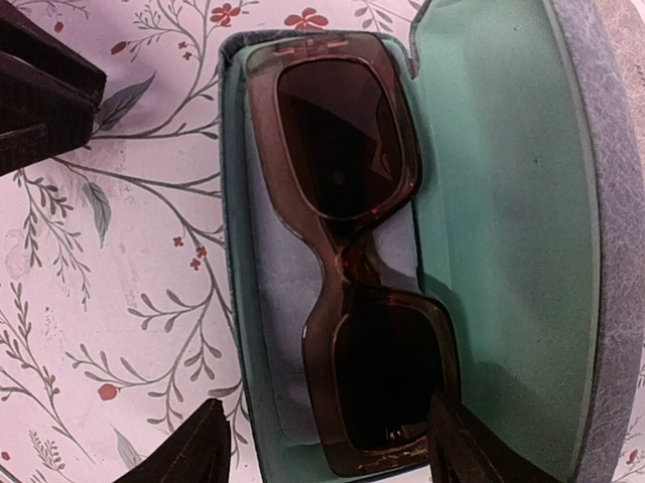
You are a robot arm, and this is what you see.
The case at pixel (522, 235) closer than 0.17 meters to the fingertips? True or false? True.
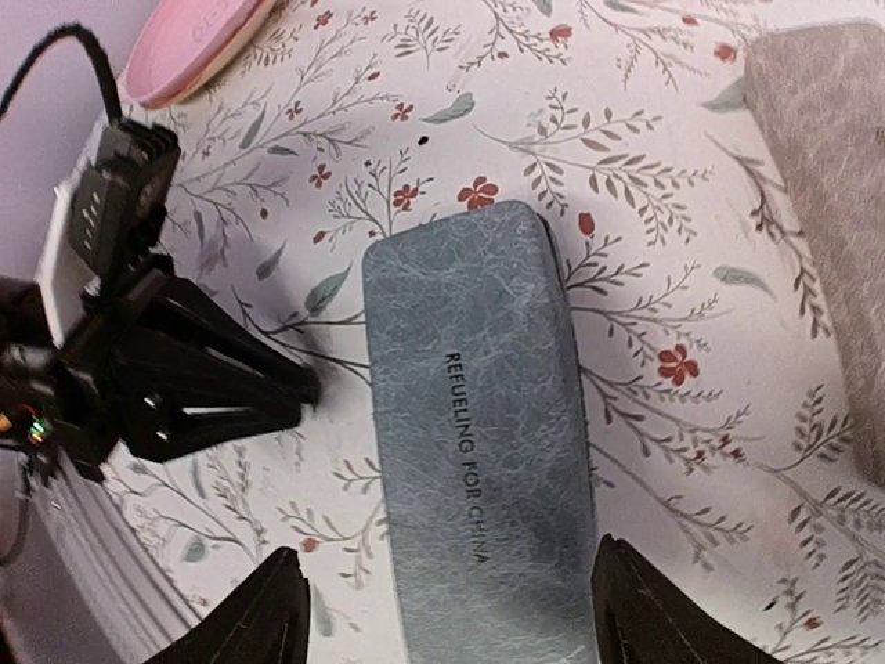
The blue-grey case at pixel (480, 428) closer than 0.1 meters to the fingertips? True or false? True.
